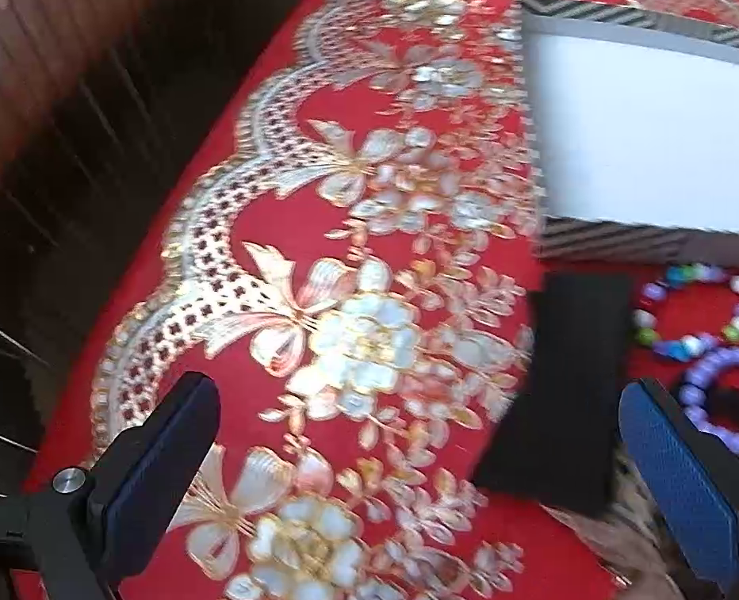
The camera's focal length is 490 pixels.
What's the spatial distance between the surface at (x=654, y=542) and the surface at (x=551, y=386)?
Answer:
79 millimetres.
At what distance from the camera does the surface at (x=551, y=386) appear?
Answer:
181 millimetres.
Depth estimate for the surface at (x=257, y=177), please.
Answer:
296 millimetres.
Find the depth of the surface at (x=503, y=584).
Answer:
175 millimetres.
depth of the surface at (x=654, y=542)
Answer:
150 millimetres.
Can you estimate how far the surface at (x=503, y=584) is from the surface at (x=677, y=209)?
Answer:
225 millimetres.
The surface at (x=677, y=209) closer than the surface at (x=603, y=14)?
Answer:
Yes.
